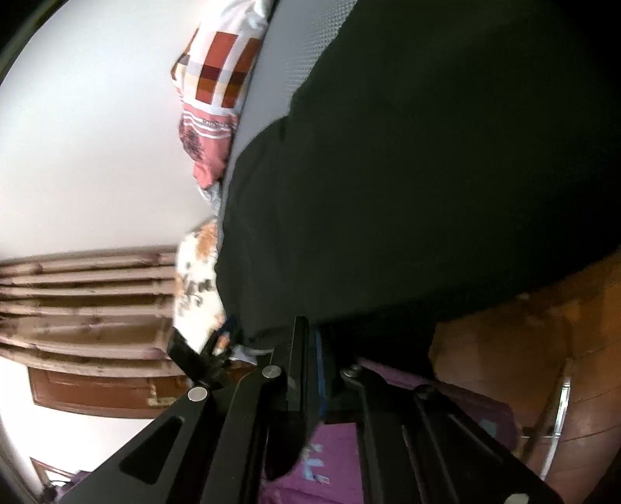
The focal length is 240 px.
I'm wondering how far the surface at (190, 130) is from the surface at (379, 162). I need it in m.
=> Approx. 0.607 meters.
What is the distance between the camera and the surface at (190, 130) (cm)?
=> Approx. 49.4 centimeters.
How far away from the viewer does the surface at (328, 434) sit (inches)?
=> Approx. 5.2 inches.
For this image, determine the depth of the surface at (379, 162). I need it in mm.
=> Approx. 91 millimeters.
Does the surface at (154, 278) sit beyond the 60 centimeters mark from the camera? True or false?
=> True.
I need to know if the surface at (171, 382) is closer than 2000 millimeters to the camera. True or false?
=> True.
